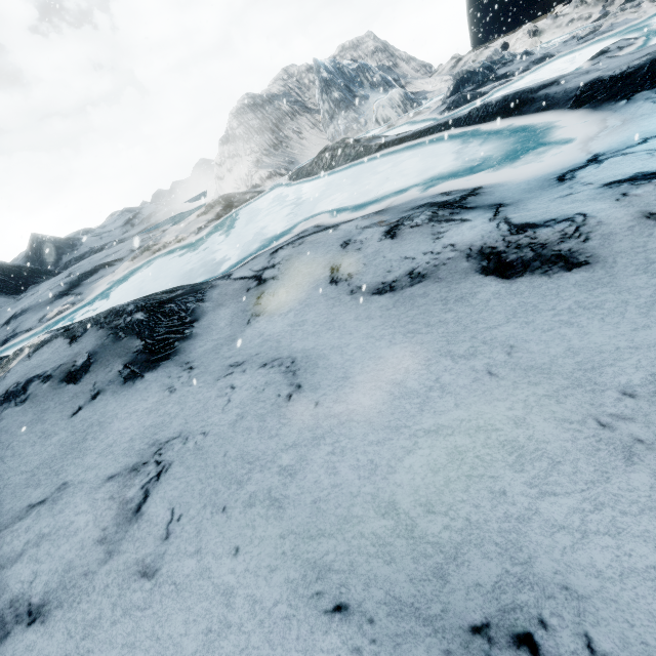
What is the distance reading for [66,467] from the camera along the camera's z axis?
3658 mm

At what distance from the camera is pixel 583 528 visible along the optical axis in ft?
5.32

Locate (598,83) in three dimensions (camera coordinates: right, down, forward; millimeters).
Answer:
(6079, -5503, 7383)

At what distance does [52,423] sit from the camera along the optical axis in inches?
178

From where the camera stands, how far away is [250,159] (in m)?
21.7

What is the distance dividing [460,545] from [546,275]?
2436mm

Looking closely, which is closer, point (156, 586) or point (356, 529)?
point (356, 529)

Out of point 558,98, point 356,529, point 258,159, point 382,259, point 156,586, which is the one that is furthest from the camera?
point 258,159

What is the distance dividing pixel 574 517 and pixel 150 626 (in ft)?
8.29

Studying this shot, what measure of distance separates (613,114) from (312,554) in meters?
8.78

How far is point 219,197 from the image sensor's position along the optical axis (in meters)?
18.2

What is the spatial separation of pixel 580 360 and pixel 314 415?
207 centimetres

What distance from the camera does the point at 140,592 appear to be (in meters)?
2.20

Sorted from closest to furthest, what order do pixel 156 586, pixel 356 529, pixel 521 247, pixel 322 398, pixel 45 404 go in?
pixel 356 529
pixel 156 586
pixel 322 398
pixel 521 247
pixel 45 404

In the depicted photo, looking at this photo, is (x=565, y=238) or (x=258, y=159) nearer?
(x=565, y=238)

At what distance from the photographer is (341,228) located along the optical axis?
21.5ft

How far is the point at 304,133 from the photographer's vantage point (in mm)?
23828

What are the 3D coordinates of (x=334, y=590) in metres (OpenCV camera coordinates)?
(0.04, 1.44, 1.79)

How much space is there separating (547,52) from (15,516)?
22.8m

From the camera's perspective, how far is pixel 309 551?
2.01 meters

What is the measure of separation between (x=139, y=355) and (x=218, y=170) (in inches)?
867

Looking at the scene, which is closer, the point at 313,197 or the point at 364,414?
the point at 364,414

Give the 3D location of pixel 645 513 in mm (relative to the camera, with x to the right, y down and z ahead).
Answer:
(1530, 892, 1582)
